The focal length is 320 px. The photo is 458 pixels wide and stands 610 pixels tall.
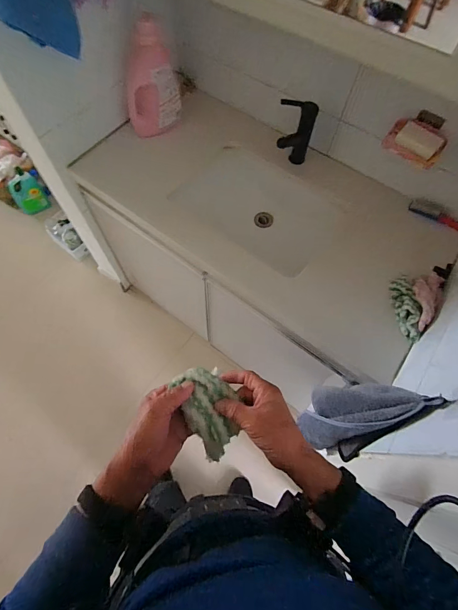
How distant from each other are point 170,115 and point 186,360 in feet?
3.537

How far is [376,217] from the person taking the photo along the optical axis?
911mm

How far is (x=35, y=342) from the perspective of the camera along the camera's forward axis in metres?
1.839

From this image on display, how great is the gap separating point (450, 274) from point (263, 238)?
20.76 inches

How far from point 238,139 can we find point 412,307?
0.716 metres

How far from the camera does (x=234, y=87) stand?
3.196ft

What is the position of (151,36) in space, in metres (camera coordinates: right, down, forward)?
(-0.199, -0.691, 0.789)

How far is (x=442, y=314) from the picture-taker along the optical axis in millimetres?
706

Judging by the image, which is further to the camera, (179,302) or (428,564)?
(179,302)

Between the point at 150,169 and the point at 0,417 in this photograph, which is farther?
the point at 0,417

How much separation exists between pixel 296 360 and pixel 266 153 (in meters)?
0.722

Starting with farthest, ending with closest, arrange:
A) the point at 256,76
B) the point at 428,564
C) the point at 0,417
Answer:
the point at 0,417 → the point at 256,76 → the point at 428,564

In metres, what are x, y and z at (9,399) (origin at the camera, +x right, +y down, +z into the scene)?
(-1.231, 0.526, 1.815)

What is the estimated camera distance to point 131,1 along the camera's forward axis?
2.420 ft

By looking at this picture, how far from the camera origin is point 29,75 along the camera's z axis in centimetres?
70.6

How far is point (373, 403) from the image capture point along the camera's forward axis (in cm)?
58.9

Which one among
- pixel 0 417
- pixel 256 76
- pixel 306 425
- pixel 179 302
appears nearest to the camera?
pixel 306 425

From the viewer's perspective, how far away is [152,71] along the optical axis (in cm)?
84.8

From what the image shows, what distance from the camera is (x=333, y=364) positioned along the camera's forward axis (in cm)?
83.9

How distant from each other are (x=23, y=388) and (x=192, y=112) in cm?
172.1

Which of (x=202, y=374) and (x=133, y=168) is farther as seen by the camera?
(x=133, y=168)

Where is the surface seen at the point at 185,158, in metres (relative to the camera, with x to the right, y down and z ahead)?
(-0.140, -0.473, 1.010)

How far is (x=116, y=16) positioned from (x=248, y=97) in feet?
1.354
